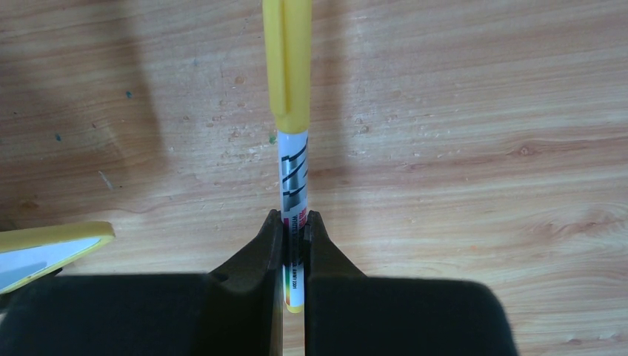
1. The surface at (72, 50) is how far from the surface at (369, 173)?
About 14.2 centimetres.
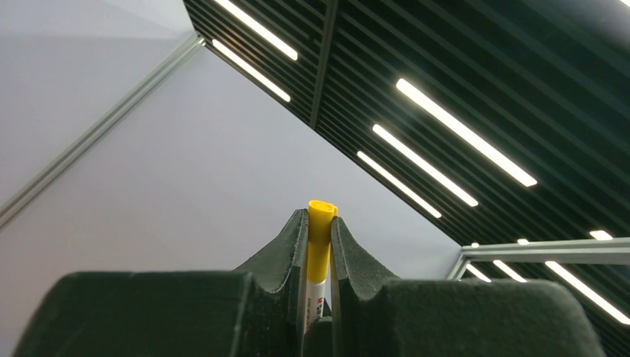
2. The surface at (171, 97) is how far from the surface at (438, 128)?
About 174.8 centimetres.
